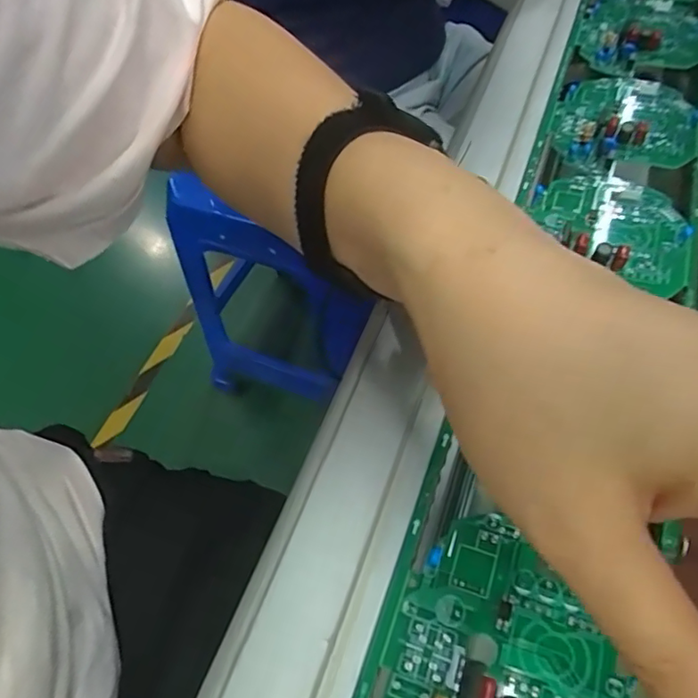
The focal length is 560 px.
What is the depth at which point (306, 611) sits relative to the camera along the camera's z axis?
196 mm

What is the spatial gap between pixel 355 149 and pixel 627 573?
0.453 ft

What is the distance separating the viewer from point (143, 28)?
222mm

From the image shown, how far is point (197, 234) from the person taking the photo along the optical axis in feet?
2.584

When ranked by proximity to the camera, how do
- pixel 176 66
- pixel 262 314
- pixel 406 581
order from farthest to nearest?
pixel 262 314 > pixel 176 66 > pixel 406 581

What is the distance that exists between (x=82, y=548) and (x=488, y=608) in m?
0.257

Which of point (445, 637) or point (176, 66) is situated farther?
point (176, 66)

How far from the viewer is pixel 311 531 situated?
0.702 ft

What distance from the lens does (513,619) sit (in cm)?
19.8

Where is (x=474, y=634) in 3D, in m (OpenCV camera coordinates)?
(0.044, 0.100, 0.197)

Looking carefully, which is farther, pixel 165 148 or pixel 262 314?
pixel 262 314

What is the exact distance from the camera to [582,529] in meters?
0.113

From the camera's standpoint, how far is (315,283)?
750 mm

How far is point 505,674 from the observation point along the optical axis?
0.189 meters

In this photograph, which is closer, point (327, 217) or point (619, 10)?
point (327, 217)

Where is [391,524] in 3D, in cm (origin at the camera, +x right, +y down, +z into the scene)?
(1.7, 6.8, 21.8)

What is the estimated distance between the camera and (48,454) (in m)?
0.389

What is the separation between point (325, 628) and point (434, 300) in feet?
0.408

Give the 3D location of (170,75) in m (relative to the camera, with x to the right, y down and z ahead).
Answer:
(-0.073, -0.113, 0.234)

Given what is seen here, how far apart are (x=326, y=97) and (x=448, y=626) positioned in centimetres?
21.4

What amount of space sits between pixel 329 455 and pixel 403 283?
0.108 m

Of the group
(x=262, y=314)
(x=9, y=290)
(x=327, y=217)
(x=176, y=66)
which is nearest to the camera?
(x=327, y=217)
